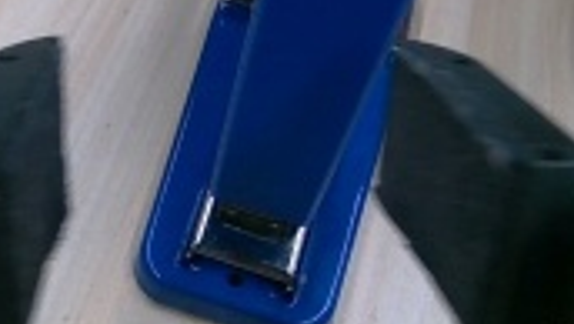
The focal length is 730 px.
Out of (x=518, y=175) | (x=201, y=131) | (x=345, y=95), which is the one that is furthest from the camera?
(x=201, y=131)

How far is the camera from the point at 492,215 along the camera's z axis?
0.081 m

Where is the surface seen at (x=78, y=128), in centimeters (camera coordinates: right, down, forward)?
(-5.8, -0.9, 19.7)

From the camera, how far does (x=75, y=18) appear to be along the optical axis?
21.5 cm

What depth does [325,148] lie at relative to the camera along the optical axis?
150 mm

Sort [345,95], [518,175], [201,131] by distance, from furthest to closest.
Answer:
[201,131] > [345,95] > [518,175]

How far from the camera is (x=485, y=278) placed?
0.083 meters

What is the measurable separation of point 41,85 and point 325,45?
5.7 cm

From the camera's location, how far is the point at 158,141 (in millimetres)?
199

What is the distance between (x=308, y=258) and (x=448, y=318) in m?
0.040

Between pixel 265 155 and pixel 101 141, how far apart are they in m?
0.063

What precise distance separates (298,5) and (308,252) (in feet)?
0.234

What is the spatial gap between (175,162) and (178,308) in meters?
0.037

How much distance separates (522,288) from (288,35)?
0.064 meters

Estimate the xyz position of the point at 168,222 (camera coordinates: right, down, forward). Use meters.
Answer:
(-0.030, 0.015, 0.178)

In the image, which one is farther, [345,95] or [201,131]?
[201,131]

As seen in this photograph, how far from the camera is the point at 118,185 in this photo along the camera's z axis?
0.191m

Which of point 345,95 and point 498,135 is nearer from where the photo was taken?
point 498,135

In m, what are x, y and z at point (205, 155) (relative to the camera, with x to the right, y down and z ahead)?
(-0.022, -0.002, 0.189)

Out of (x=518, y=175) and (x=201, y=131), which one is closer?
(x=518, y=175)

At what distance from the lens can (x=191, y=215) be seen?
0.178 m

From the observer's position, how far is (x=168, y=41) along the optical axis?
217 mm

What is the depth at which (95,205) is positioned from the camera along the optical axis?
7.35 inches
